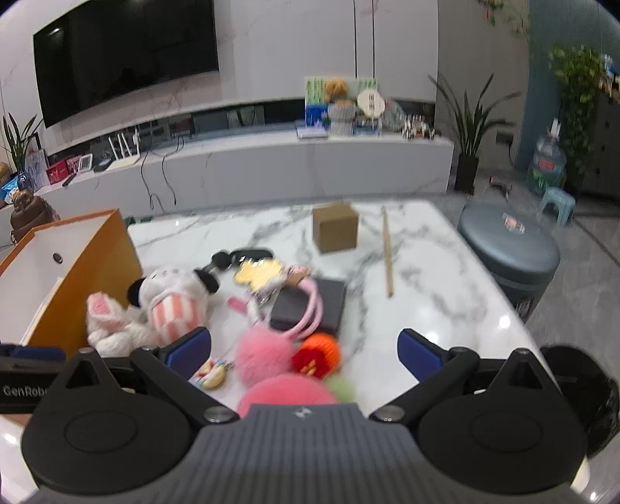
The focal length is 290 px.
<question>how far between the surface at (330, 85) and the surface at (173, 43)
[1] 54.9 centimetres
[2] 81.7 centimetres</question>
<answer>[2] 81.7 centimetres</answer>
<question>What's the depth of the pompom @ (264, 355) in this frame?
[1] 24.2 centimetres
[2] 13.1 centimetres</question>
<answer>[1] 24.2 centimetres</answer>
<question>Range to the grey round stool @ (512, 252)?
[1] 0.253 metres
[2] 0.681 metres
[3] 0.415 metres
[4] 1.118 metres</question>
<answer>[3] 0.415 metres</answer>
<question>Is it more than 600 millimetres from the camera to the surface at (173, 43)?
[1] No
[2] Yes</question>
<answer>[2] Yes</answer>
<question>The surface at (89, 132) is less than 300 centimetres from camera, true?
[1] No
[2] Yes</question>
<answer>[2] Yes</answer>
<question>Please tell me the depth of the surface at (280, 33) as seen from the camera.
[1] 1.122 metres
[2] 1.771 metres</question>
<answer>[1] 1.122 metres</answer>
